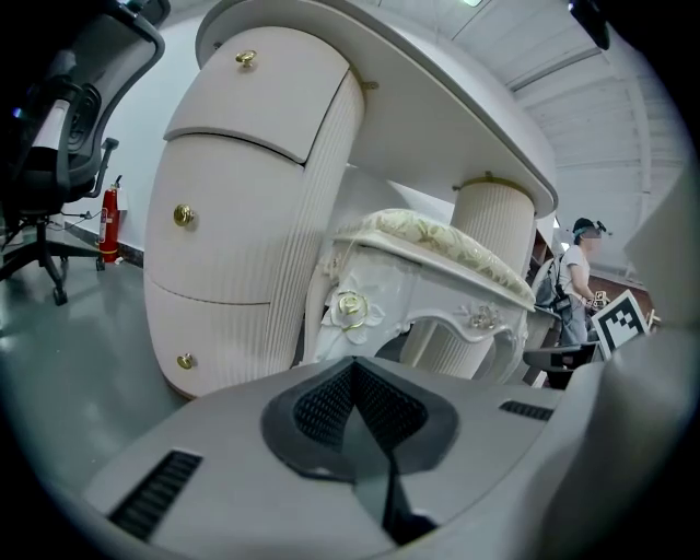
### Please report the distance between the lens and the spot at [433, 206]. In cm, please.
~76.0 centimeters

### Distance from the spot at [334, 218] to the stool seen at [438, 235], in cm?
~74.7 centimeters

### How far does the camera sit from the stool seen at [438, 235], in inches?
~4.9 inches

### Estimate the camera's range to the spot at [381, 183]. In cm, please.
~69.0 centimeters

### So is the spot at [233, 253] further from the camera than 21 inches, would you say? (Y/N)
N

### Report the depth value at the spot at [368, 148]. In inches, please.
~17.8 inches

